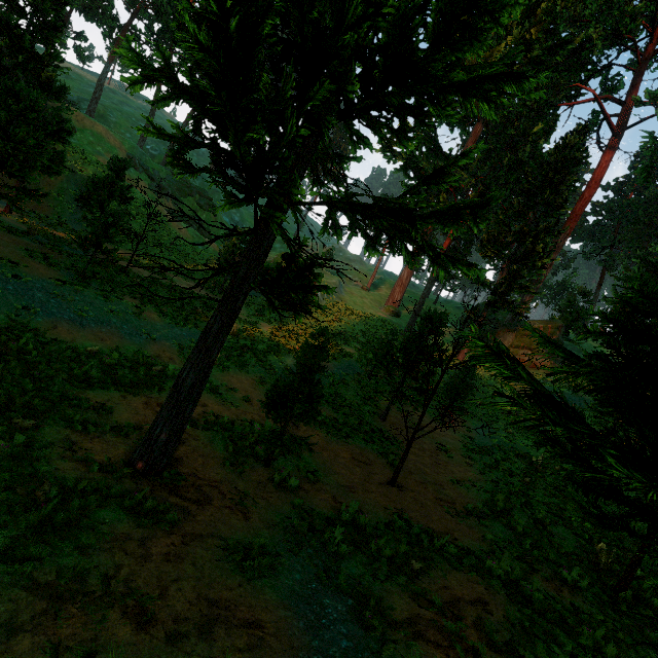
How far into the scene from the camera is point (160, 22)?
4512 centimetres

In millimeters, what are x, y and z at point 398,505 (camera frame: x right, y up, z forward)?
(2099, -5334, 9953)

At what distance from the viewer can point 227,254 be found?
1072 inches

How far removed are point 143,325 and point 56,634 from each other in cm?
1338

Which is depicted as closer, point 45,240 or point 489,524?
point 489,524

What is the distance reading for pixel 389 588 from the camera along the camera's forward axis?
6.06 m

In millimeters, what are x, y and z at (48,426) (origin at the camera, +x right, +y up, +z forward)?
(-5881, -2040, 6906)

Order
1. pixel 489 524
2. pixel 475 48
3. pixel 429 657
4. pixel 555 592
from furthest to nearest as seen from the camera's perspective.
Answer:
pixel 489 524 → pixel 555 592 → pixel 475 48 → pixel 429 657

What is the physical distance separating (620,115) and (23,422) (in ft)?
168

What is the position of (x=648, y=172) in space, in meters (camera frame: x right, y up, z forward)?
(30.23, 14.85, 31.16)

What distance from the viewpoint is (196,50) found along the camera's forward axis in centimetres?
366

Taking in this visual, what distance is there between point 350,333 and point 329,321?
2.20 m

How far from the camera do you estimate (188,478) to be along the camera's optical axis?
24.3ft

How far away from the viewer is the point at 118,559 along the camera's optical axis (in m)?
4.48

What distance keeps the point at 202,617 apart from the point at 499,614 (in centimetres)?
554

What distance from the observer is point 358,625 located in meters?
4.89

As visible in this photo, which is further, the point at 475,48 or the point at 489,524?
the point at 489,524

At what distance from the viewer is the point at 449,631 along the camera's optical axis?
208 inches

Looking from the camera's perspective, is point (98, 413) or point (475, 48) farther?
point (98, 413)

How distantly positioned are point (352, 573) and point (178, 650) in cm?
346

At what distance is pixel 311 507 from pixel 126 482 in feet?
13.5

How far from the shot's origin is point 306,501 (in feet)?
27.8

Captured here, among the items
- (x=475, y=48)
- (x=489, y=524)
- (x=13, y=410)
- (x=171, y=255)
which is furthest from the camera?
(x=171, y=255)
